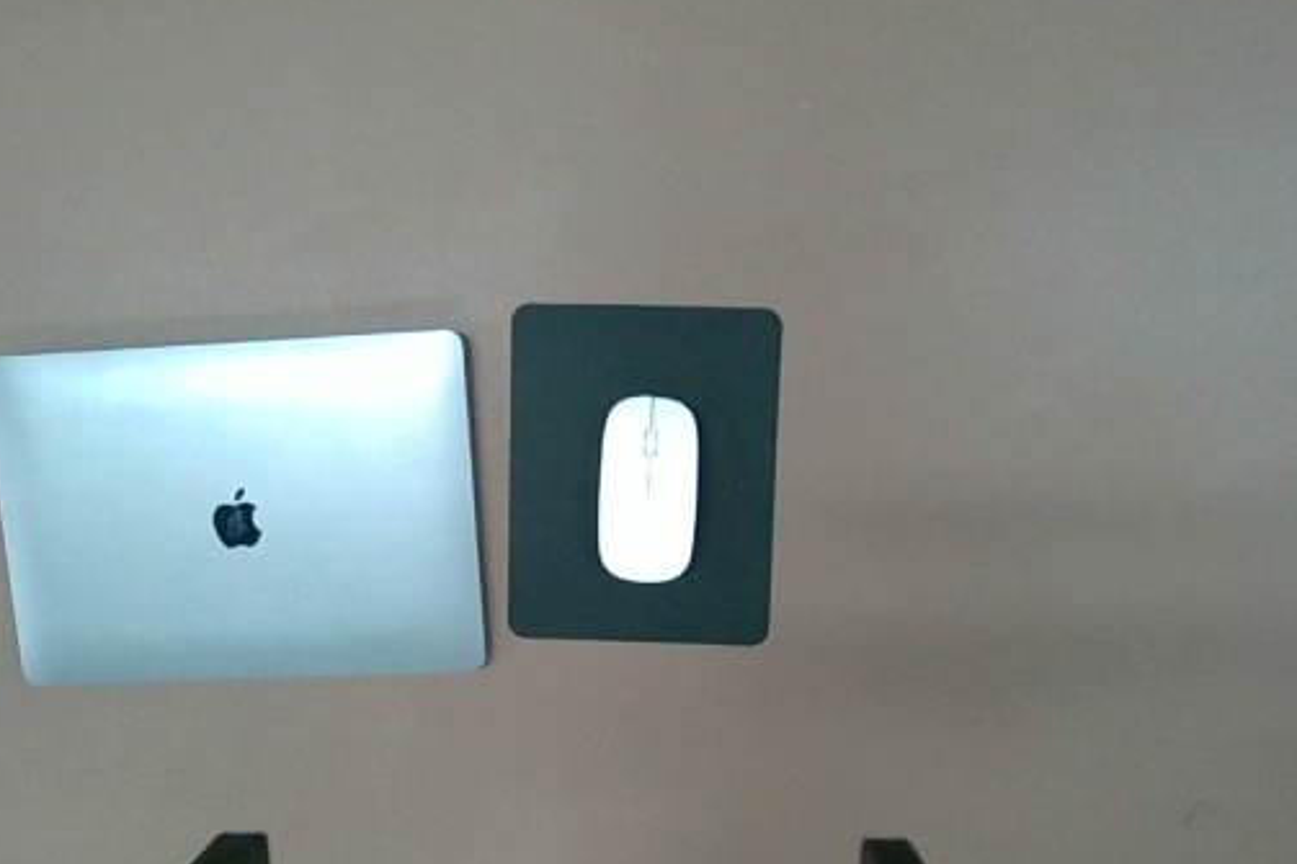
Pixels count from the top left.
**Would a hand coming straight in from the left edge of the frame pass the silver laptop's horizontal position before reaching the mouse's?**
Yes.

**If the arm was aimed at the silver laptop but stopped at the mouse, on which side of its target did it miss, left or right?**
Right.

**A case fits the mouse snugly. Would there be room to spare if the silver laptop were put in it instead?**
No.

